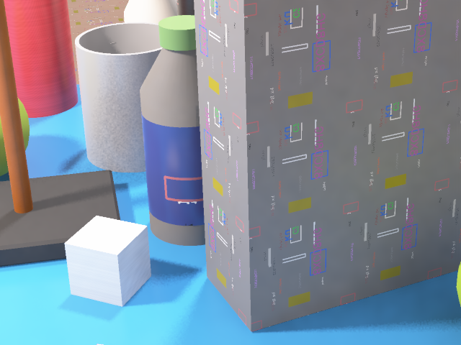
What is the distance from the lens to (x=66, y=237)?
58.1 centimetres

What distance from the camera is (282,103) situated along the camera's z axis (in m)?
0.459

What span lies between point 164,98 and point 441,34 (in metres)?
0.169

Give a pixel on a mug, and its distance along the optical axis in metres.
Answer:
[115,91], 0.667 metres

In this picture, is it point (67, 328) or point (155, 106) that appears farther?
point (155, 106)

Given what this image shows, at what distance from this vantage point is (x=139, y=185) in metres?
0.677

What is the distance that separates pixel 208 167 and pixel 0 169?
21.5 cm

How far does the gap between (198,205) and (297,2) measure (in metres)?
0.185

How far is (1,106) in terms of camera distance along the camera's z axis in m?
0.578

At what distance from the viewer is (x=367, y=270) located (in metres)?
0.529

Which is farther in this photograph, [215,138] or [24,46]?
[24,46]

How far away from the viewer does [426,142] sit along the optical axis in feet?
1.670

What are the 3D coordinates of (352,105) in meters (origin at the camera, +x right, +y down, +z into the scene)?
(0.063, -0.035, 0.478)

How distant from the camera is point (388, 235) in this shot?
525 mm

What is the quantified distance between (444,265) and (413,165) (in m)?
0.078

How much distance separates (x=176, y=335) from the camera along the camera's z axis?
0.511m

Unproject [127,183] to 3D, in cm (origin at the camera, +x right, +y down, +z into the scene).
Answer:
(-7.6, 0.8, 68.0)

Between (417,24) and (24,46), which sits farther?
(24,46)
